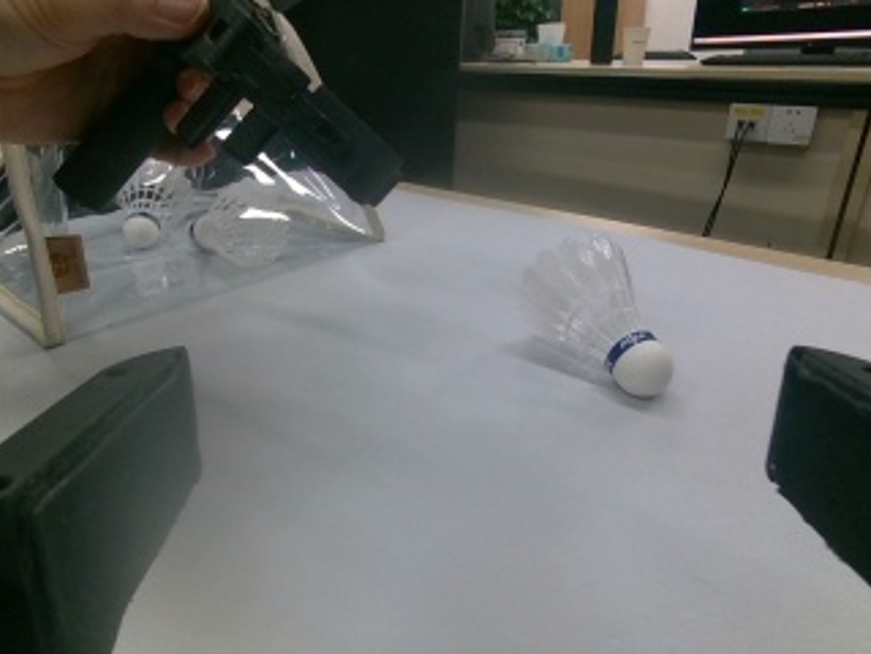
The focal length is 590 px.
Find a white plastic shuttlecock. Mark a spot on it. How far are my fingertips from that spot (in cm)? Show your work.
Where the fingertips would meet: at (475, 360), depth: about 11.2 cm
White plastic shuttlecock: at (575, 282), depth: about 28.2 cm
Forward = object depth - fingertip depth = 28.2 - 11.2 = 17.0 cm
Right of the fingertips: about 6.1 cm
Down from the fingertips: about -2.8 cm
Total distance = sqrt(forward^2 + right^2 + down^2) = sqrt(17.0^2 + 6.1^2 + (-2.8)^2) = 18.3 cm
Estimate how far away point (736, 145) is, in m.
1.271
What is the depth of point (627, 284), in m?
0.286
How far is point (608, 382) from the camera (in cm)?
27.6
